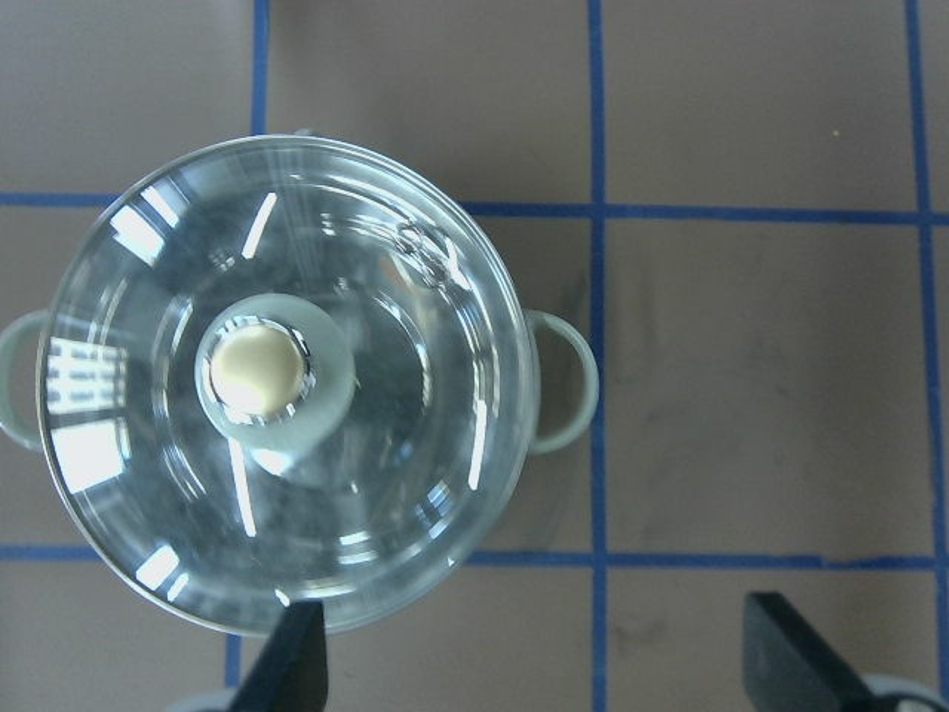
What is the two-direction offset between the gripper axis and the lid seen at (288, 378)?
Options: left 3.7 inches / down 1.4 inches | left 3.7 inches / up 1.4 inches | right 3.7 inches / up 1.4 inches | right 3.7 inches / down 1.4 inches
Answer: left 3.7 inches / up 1.4 inches
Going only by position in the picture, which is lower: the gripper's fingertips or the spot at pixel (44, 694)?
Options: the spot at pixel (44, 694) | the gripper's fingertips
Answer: the spot at pixel (44, 694)
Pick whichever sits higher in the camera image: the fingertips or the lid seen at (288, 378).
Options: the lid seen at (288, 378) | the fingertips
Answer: the lid seen at (288, 378)
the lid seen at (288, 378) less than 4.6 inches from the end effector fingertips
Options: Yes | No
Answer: No
